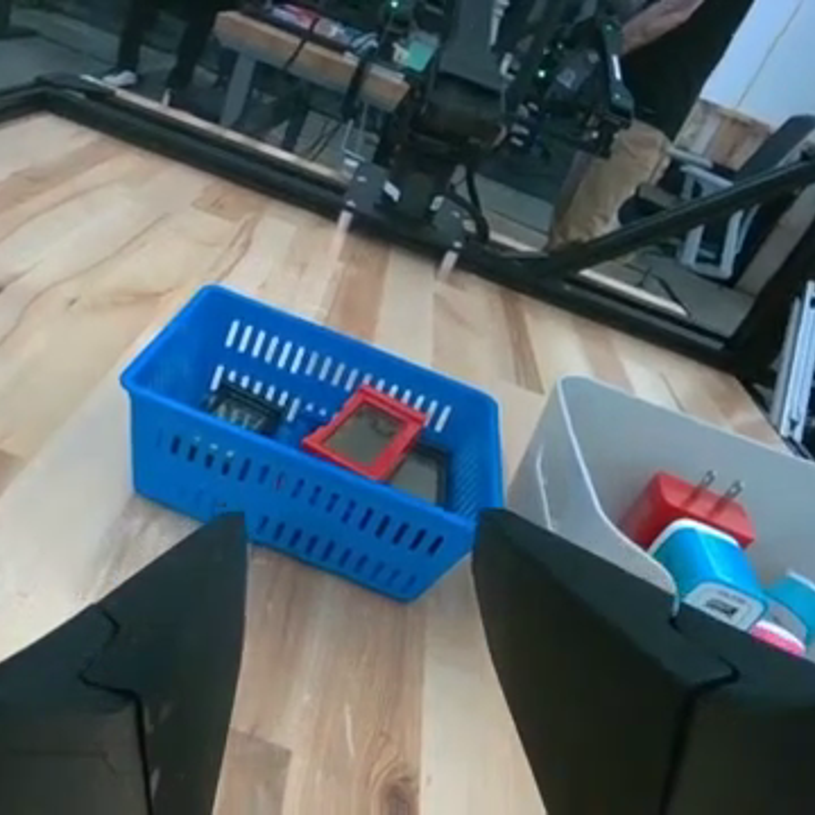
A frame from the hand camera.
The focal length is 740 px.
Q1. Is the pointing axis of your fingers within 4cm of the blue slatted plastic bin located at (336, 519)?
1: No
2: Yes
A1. 1

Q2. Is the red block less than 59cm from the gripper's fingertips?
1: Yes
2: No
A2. 1

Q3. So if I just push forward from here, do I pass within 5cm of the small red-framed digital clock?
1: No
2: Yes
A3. 1

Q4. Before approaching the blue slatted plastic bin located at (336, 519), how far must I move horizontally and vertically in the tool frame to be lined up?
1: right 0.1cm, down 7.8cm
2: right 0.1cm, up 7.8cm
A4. 1

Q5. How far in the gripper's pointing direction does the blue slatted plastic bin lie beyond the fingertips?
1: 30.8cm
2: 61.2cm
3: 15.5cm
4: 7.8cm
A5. 3

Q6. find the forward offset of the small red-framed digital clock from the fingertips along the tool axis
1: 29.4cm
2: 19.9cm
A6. 2

